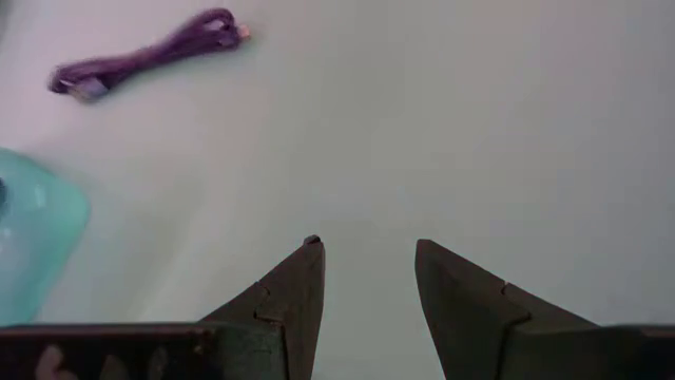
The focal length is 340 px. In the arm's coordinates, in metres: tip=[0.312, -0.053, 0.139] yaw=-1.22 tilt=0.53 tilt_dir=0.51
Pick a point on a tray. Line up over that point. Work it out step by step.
Tray: pixel (32, 244)
Where the gripper would land: (373, 253)
Gap right in the picture ≈ -0.255 m
Gap up in the picture ≈ 0.007 m
Picture right, in the arm's axes = (cos(yaw), sin(yaw)) = (cos(-1.22), sin(-1.22)) = (0.344, -0.939)
Picture up, in the arm's axes = (-sin(yaw), cos(yaw)) = (0.939, 0.344)
Move = gap right × picture right + gap up × picture up = -0.255 × (0.344, -0.939) + 0.007 × (0.939, 0.344) = (-0.081, 0.242) m
New position = tip + move = (0.312, -0.053) + (-0.081, 0.242) = (0.231, 0.189) m
Distance to move = √((-0.081)² + 0.242²) = 0.255 m
Already lined up (within 0.02 m)? 0.255 ≥ 0.02, so no
